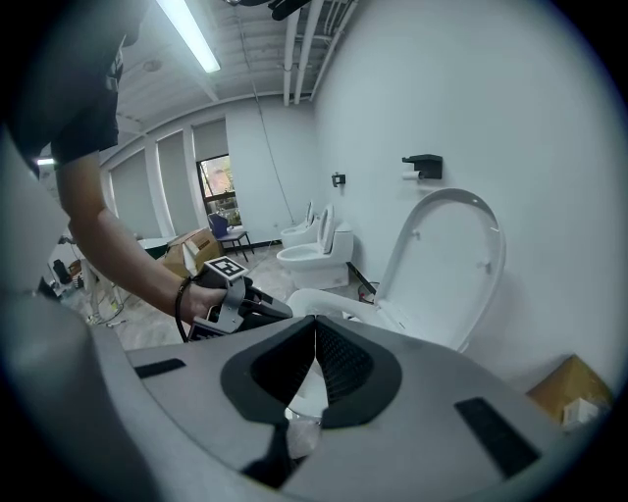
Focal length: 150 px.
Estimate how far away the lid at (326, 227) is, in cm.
138.1
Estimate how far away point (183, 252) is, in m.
1.398
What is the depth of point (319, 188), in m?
2.640
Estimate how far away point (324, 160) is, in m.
2.155
